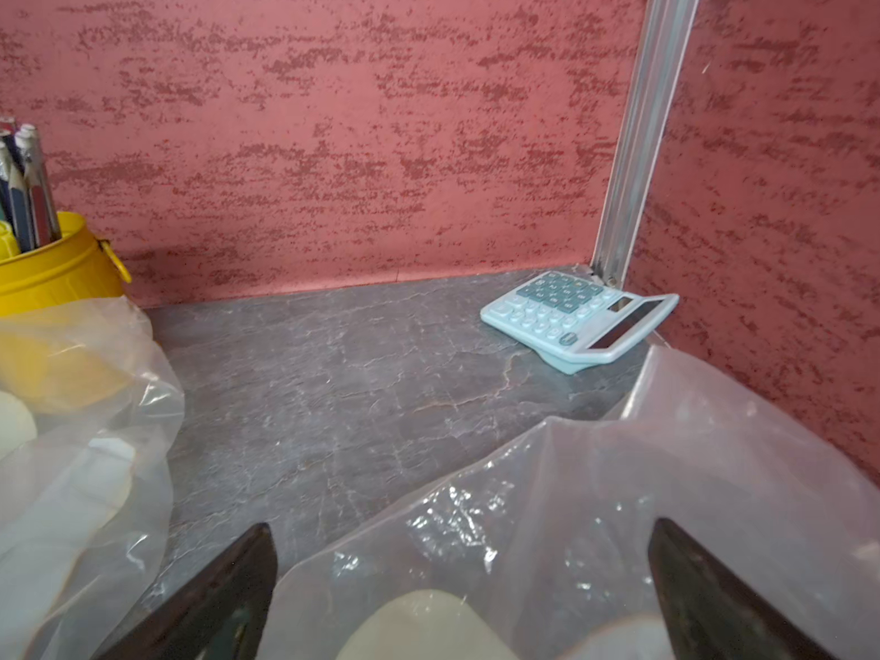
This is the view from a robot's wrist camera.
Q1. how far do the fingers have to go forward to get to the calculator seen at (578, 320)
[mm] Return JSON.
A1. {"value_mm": 250}

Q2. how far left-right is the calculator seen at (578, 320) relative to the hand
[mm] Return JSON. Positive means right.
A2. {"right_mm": 107}

